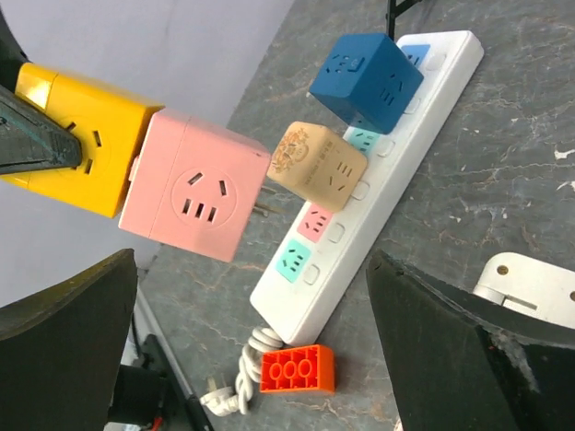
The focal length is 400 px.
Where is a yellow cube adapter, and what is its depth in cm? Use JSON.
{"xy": [319, 164], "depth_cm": 31.9}
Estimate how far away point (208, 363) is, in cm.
45.5
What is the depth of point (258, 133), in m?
0.582
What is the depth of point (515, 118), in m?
0.292
